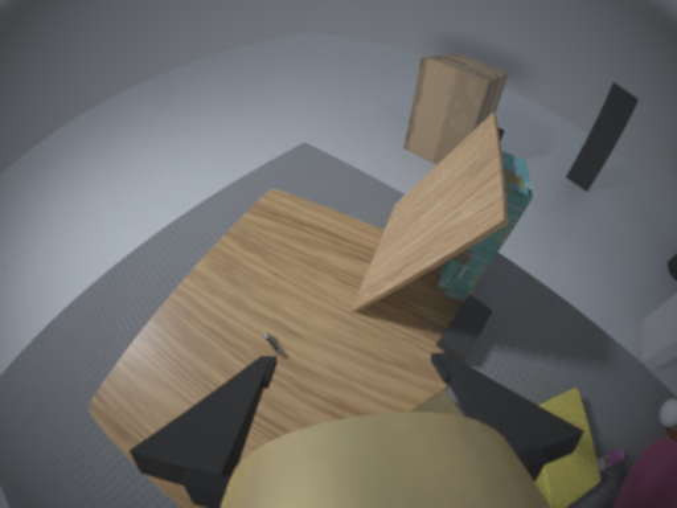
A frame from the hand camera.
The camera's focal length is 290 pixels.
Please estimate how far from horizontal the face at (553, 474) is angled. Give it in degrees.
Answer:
1
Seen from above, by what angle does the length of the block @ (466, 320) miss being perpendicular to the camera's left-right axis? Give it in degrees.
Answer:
39
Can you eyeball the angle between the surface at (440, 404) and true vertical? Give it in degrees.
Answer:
90
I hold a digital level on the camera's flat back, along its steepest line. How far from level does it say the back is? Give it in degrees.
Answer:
38
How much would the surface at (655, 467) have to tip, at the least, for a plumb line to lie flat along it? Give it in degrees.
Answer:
72
